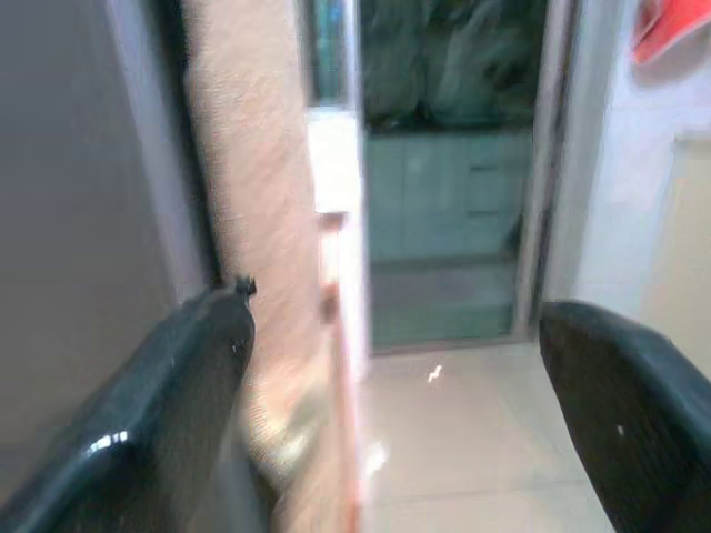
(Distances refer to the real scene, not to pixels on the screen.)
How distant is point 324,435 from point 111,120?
0.628 ft

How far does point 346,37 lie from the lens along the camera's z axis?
1.15m

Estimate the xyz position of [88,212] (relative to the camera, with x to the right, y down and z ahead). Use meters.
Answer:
(-0.107, -0.021, 0.178)

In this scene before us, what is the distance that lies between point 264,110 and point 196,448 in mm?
144

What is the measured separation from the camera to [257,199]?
189 mm

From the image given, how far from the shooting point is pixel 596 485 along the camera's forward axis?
0.07 metres

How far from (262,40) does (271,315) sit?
4.55 inches

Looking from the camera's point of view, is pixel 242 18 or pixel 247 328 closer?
pixel 247 328

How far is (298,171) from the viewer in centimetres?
21.1

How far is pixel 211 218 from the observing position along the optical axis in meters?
0.19

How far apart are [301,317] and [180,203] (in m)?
0.08

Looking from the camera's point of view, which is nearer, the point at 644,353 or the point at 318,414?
the point at 644,353

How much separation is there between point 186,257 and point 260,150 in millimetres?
54

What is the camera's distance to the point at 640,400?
0.215ft

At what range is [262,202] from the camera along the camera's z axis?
0.19m

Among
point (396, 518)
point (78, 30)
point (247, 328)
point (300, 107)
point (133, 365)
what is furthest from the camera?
point (396, 518)

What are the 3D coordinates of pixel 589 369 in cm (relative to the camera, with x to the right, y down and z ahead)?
(4.1, 1.8, 7.9)

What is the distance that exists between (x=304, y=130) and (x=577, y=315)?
16.9 centimetres

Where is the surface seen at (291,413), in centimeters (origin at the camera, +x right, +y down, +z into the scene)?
(-3.3, 7.4, 22.5)

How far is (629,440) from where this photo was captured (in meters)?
0.07

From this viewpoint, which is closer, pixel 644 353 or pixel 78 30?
pixel 644 353

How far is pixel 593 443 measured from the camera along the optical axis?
77mm

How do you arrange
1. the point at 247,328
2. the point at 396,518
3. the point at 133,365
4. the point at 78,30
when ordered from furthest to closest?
1. the point at 396,518
2. the point at 78,30
3. the point at 247,328
4. the point at 133,365
